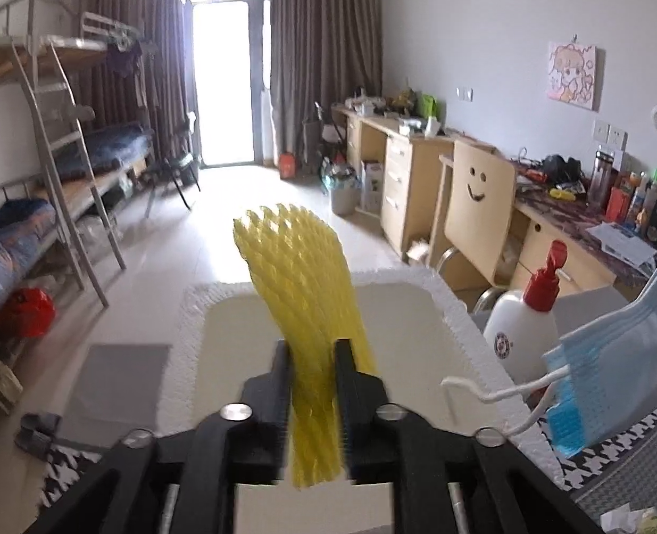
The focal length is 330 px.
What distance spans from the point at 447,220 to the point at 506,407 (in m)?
1.282

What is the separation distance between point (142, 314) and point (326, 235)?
166.2cm

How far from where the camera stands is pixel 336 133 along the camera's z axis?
2.874 meters

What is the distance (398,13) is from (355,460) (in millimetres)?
3522

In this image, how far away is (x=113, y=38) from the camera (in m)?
1.638

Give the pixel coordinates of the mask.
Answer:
[629, 352]

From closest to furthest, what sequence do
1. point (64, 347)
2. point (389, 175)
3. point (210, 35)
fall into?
1. point (64, 347)
2. point (389, 175)
3. point (210, 35)

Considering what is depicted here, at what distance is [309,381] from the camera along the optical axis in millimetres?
105

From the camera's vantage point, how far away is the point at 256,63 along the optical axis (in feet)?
9.909

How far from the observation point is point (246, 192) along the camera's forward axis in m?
2.879

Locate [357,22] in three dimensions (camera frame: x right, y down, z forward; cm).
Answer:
(34.5, -262.5, 279.9)

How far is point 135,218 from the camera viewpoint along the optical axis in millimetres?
2420

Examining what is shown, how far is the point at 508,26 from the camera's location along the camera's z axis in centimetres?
125.9

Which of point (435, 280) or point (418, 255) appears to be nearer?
point (435, 280)

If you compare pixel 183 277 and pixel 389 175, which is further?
pixel 389 175

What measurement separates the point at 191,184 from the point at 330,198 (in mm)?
1480

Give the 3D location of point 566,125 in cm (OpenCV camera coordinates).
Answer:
(111.3, -64.6, 111.4)

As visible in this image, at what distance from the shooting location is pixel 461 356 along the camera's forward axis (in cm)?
16.7

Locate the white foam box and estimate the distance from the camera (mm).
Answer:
[198,320], 180 mm

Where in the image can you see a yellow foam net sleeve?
(305,288)

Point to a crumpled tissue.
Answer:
(640, 525)
